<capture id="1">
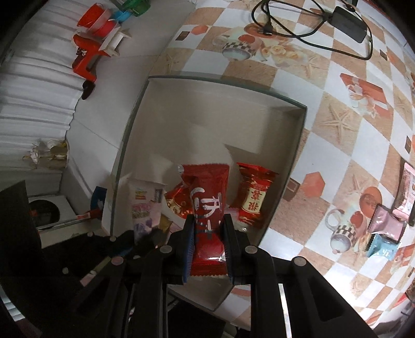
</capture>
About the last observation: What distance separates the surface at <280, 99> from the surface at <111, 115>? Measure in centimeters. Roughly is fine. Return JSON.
{"answer_cm": 125}
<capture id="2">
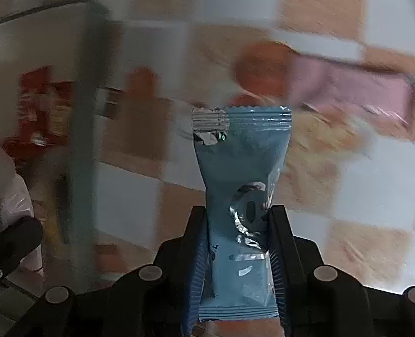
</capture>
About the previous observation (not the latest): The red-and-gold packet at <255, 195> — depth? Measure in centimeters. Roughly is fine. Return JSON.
{"answer_cm": 15}
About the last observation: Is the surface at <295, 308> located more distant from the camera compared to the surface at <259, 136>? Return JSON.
{"answer": false}
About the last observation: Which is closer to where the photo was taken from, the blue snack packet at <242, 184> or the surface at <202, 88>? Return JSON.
{"answer": "blue snack packet at <242, 184>"}
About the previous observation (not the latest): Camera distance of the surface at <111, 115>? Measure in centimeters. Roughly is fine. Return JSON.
{"answer_cm": 99}
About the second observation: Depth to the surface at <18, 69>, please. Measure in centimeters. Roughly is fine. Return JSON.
{"answer_cm": 28}
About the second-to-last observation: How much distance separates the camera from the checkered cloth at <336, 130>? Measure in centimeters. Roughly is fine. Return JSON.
{"answer_cm": 14}
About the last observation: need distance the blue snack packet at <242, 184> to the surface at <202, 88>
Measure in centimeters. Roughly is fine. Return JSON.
{"answer_cm": 13}
